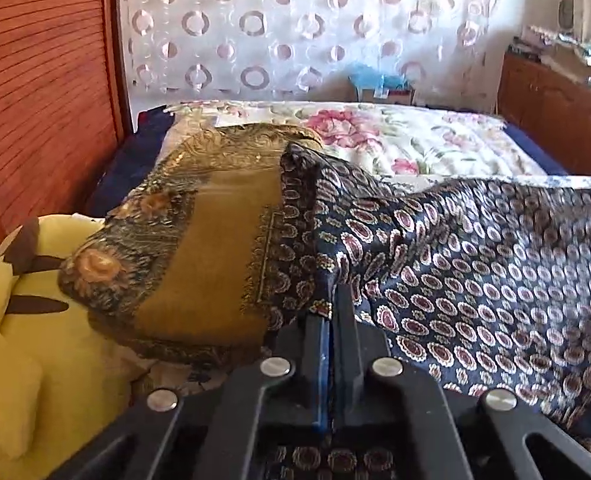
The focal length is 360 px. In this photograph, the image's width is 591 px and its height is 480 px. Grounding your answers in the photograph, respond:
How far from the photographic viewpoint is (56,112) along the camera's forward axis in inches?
27.46

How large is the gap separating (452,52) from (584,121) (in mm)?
895

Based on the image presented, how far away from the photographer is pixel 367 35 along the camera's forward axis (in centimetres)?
177.2

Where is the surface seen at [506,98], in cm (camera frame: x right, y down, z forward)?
(134.3, -88.8, 191.3)

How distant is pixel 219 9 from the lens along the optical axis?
5.370ft

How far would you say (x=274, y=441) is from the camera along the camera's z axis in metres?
0.07

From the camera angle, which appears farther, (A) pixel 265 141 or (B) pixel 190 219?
(A) pixel 265 141

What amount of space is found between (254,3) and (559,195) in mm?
1904

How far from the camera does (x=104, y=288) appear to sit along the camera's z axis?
0.20 metres

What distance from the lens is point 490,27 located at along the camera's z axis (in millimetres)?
1680

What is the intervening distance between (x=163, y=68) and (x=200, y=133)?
5.976 feet

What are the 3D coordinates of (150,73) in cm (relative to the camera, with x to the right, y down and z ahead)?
(-87.0, -93.9, 184.0)

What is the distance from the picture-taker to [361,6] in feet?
5.45

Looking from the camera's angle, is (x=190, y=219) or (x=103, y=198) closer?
(x=190, y=219)

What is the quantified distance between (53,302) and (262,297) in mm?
322

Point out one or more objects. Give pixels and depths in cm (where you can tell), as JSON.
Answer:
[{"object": "yellow plush toy", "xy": [21, 341]}, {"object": "patterned navy garment", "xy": [500, 282], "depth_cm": 17.9}]

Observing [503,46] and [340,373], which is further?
[503,46]

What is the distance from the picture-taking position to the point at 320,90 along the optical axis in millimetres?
1965
